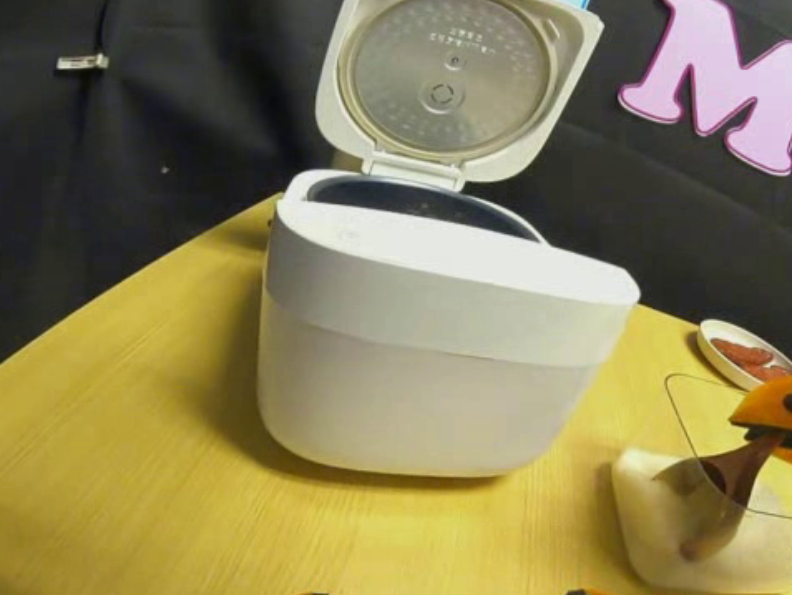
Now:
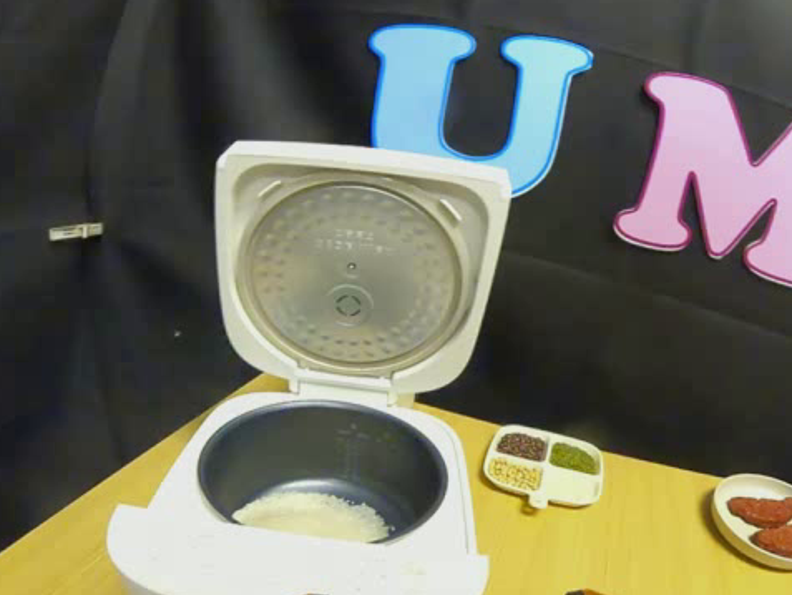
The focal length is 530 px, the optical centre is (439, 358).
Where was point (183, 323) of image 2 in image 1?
[172, 159]
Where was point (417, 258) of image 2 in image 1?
[513, 64]
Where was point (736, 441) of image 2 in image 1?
[703, 291]
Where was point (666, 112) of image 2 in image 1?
[676, 15]
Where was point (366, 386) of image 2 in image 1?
[435, 171]
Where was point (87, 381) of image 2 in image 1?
[65, 222]
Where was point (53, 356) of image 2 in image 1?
[37, 191]
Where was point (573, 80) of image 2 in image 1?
out of view
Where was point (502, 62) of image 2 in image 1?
out of view
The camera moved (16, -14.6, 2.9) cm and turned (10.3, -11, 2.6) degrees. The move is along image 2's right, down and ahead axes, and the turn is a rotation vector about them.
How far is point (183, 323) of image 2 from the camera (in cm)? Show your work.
Same point in image 1: (172, 159)
Lens distortion: too large to triangulate
Depth by eye ≈ 88.6 cm
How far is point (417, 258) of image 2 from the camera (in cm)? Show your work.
Same point in image 1: (513, 64)
Lens distortion: too large to triangulate
Depth by eye ≈ 42.5 cm
